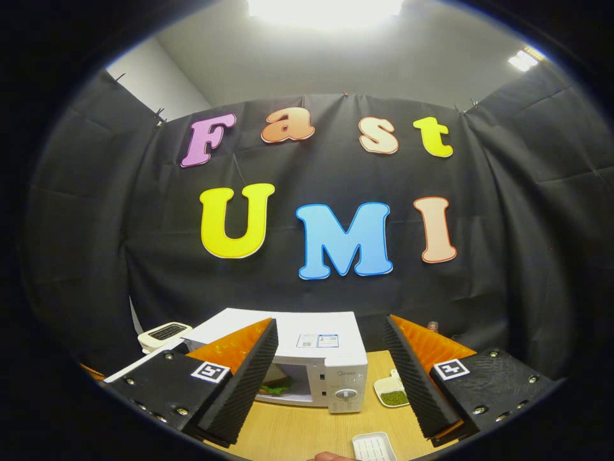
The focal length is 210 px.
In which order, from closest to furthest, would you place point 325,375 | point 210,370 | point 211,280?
point 210,370, point 325,375, point 211,280

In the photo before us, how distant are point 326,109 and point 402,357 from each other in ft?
3.372

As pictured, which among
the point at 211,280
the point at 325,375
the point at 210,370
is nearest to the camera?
the point at 210,370

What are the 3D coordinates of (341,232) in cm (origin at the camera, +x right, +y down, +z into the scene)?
(12.3, 0.7, 73.2)

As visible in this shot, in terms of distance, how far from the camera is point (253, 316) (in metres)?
0.533

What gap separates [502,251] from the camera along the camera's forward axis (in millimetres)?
585

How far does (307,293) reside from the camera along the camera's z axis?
0.705 meters

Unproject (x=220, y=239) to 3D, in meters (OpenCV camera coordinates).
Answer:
(-0.333, 0.039, 0.737)

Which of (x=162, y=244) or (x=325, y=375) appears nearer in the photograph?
(x=325, y=375)

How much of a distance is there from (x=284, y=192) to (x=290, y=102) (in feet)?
1.826

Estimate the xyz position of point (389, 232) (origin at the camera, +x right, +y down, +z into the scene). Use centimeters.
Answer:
(30.7, 0.6, 72.5)

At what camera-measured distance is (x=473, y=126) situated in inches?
27.78

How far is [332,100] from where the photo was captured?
2.703ft

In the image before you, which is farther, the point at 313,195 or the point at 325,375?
the point at 313,195

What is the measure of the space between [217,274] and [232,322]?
11.56 inches

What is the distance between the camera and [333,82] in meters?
1.391

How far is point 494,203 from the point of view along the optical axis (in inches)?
25.10

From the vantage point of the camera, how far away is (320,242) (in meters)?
0.730

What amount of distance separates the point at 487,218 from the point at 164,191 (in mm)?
1471

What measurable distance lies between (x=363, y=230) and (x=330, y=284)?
0.253 metres

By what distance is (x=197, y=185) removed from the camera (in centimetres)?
77.2

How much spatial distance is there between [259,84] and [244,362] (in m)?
2.343

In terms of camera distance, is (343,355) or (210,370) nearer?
(210,370)
